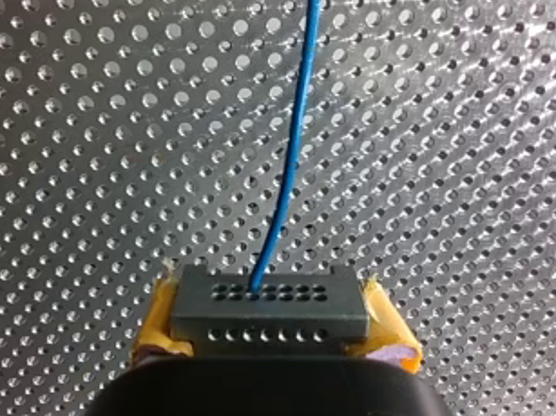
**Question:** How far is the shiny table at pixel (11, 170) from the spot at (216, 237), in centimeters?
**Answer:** roughly 14.3 cm

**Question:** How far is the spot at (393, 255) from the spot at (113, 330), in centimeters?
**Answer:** roughly 22.2 cm

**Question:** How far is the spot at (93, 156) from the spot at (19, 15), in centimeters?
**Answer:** roughly 9.2 cm

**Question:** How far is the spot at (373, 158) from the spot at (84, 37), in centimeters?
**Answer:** roughly 19.8 cm

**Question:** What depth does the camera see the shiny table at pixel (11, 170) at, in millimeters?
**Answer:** 357 mm from the camera.

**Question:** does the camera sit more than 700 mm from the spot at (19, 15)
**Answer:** no

